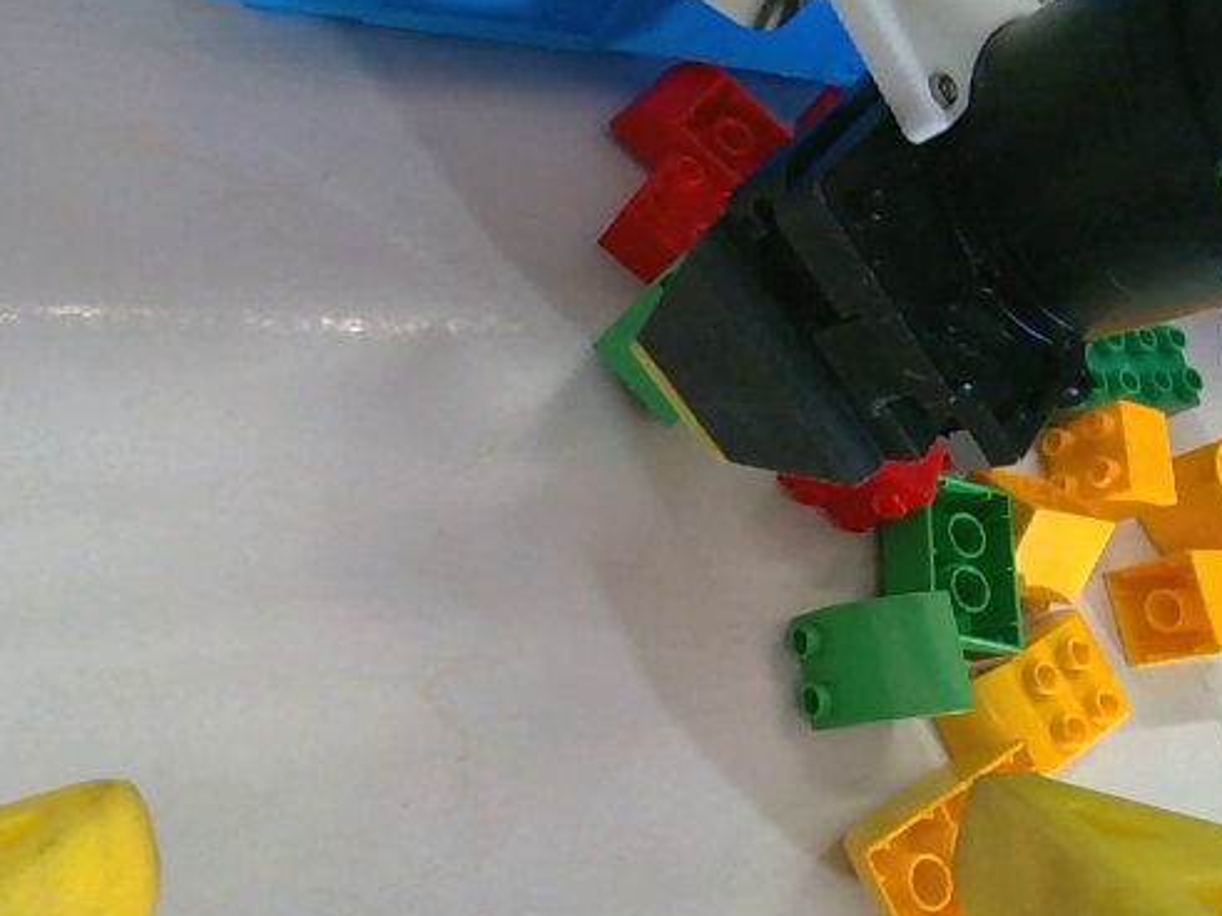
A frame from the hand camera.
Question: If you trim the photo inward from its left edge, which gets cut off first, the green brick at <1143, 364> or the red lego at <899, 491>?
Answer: the red lego

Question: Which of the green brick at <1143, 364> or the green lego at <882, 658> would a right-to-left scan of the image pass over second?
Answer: the green lego

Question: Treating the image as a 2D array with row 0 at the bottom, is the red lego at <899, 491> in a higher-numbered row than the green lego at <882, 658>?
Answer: yes

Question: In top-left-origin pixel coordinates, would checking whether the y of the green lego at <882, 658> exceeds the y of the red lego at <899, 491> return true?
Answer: yes

